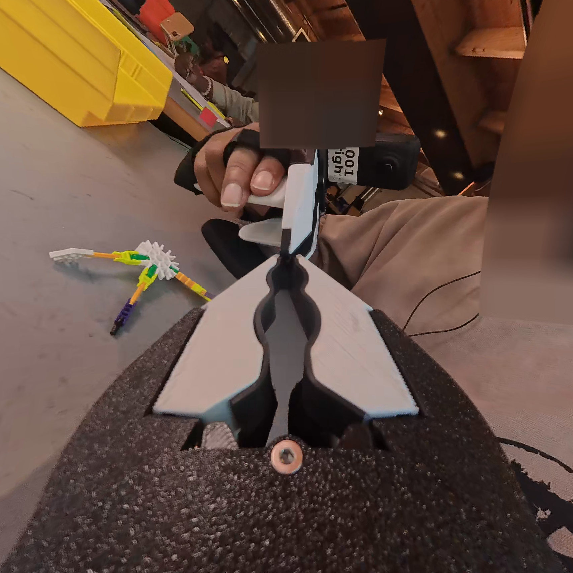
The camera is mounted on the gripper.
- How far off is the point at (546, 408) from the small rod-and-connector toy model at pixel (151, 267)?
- About 32.8cm apart.
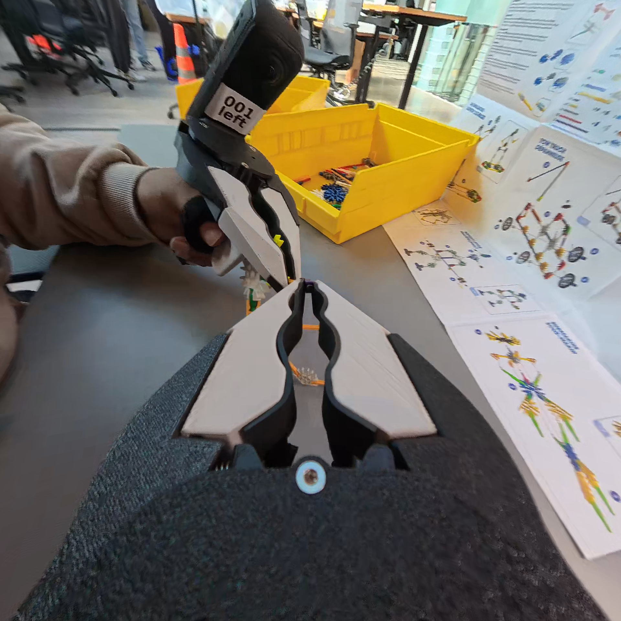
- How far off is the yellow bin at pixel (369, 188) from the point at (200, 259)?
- About 21.1cm apart.
